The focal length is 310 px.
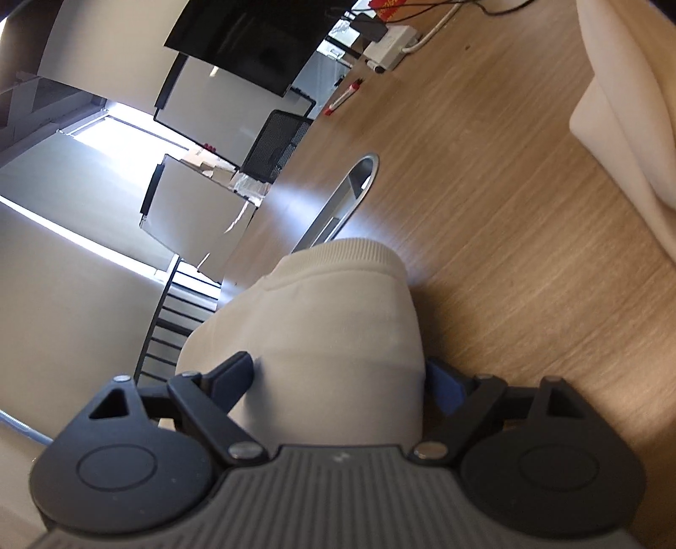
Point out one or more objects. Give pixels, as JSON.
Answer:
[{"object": "cream cloth", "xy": [625, 105]}, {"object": "garment", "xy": [338, 320]}]

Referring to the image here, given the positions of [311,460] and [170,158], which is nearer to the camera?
[311,460]

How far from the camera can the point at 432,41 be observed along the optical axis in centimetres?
30.0

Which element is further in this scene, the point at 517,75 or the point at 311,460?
the point at 517,75

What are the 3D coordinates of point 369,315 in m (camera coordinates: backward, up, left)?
(-0.121, -0.009, -0.010)

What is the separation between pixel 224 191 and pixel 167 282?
0.638m

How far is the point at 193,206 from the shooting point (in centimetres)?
162.9

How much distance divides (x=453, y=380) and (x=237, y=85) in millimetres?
1672

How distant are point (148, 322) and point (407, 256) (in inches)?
68.73

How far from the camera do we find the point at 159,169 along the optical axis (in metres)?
1.568

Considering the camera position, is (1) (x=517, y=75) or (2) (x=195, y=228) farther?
(2) (x=195, y=228)

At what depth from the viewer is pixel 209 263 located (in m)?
1.739

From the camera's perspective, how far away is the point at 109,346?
4.244 ft

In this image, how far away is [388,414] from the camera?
0.338 ft

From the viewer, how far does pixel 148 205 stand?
1.655 meters

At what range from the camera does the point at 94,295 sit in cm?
137.6

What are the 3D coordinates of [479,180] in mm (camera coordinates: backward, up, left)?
(-165, 65, -80)

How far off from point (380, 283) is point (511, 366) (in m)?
0.065
